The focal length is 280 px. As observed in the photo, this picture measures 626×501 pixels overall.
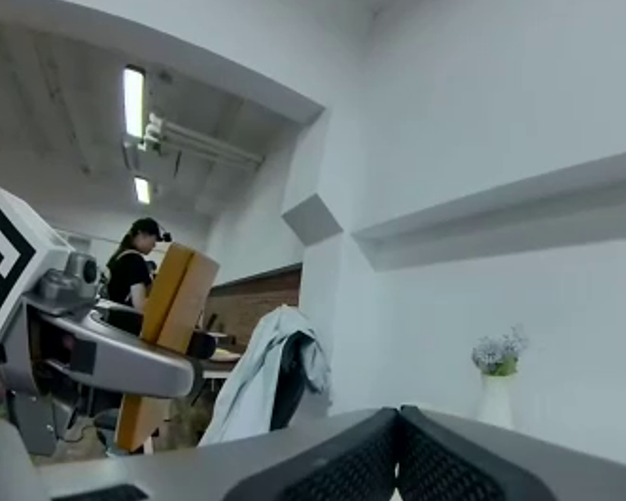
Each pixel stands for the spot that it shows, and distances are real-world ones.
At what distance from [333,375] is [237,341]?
227.6 centimetres

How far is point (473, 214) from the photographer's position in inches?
33.09

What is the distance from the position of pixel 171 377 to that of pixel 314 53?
1714mm

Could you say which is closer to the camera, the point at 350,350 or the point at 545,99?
the point at 545,99

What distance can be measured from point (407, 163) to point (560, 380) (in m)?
0.876

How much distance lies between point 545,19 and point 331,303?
4.274ft

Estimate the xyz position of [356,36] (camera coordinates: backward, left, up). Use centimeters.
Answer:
(-160.0, -19.0, 135.7)

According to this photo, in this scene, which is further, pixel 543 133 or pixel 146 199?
pixel 146 199

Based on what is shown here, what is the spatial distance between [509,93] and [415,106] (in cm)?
43.6

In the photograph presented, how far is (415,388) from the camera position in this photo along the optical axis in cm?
92.0

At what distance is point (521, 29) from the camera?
2.105 ft

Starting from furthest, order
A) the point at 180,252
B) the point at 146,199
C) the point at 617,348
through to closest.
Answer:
the point at 146,199
the point at 617,348
the point at 180,252

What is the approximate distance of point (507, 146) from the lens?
628 mm

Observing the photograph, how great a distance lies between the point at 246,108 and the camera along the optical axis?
3.029 m

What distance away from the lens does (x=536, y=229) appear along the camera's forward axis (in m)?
0.645

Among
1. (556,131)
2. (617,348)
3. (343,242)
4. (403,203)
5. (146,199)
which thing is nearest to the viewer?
(617,348)

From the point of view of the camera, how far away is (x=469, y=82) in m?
0.803

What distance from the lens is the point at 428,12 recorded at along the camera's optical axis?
114.2 cm

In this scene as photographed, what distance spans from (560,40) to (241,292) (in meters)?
3.343

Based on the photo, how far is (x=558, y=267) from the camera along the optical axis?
563 mm

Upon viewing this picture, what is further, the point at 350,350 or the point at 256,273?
the point at 256,273

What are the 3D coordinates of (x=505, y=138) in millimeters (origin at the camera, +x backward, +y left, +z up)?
(-637, -506, 323)

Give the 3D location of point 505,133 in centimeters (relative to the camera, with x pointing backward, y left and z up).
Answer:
(-64.1, -51.0, 34.3)
